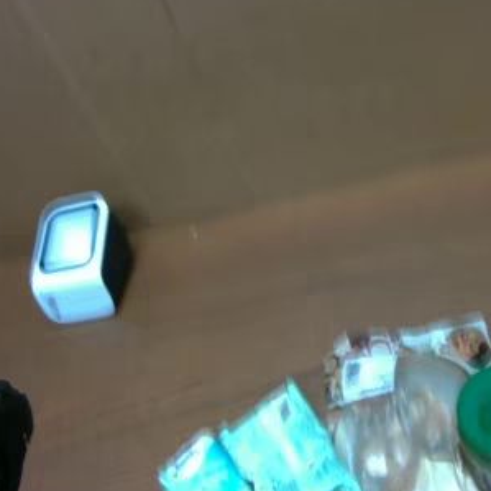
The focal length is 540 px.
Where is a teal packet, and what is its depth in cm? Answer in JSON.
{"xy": [279, 445], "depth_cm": 41.2}
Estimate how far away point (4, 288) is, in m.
0.71
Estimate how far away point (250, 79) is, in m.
0.58
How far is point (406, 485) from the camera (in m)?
0.35
